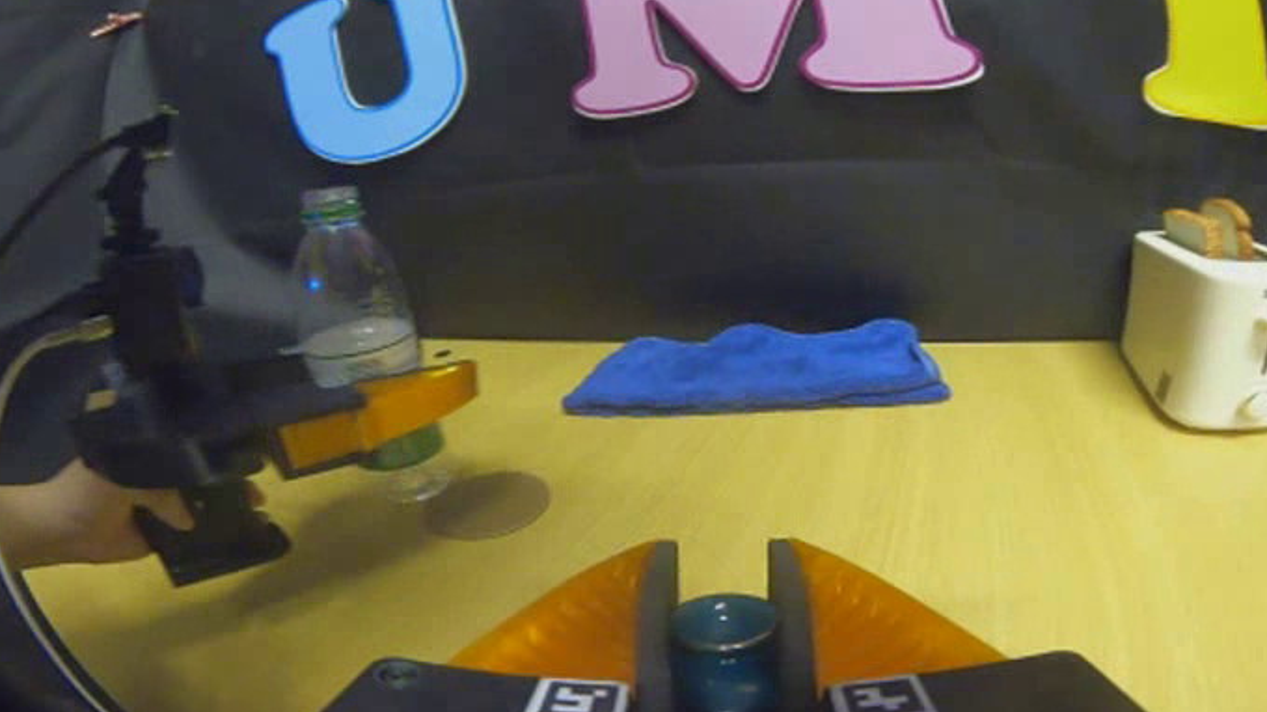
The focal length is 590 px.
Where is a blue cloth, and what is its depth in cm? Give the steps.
Pixel: (761, 368)
Edge pixels: (592, 374), (932, 360)
Apparent size = √((932 − 592)² + (374 − 360)²) = 340 px
Actual size ≈ 33.7 cm
Depth = focal length × actual size / apparent size = 590 × 33.7 / 340 = 58.5 cm
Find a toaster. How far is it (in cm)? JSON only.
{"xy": [1225, 315], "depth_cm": 31.7}
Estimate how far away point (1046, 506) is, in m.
0.336
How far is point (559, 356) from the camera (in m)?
0.697
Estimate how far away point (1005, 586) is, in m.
0.278
